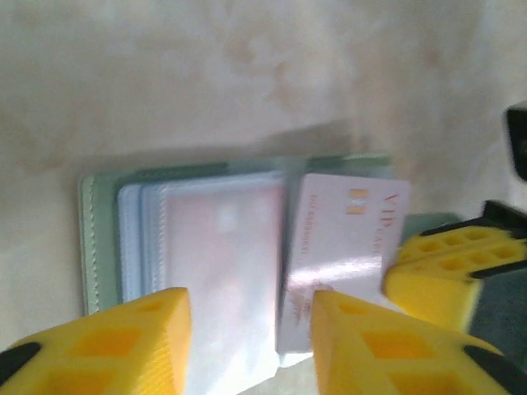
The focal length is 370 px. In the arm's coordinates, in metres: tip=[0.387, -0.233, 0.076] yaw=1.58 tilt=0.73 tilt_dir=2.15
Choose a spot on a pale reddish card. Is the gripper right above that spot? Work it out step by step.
Pale reddish card: pixel (349, 223)
Going straight down, the gripper lands at: (170, 260)
Offset right in the picture: about 0.079 m
Offset up in the picture: about 0.005 m
Picture right, in the arm's axes = (cos(yaw), sin(yaw)) = (cos(1.58), sin(1.58)) = (-0.009, 1.000)
Picture up, in the arm's axes = (-sin(yaw), cos(yaw)) = (-1.000, -0.009)
Move = offset right * picture right + offset up * picture up = 0.079 * (-0.009, 1.000) + 0.005 * (-1.000, -0.009) = (-0.006, 0.079) m
Target = tip + move = (0.387, -0.233) + (-0.006, 0.079) = (0.381, -0.154) m
Distance to move = sqrt((-0.006)^2 + 0.079^2) = 0.079 m
Lined up (within 0.02 m)? 0.079 >= 0.02, so no
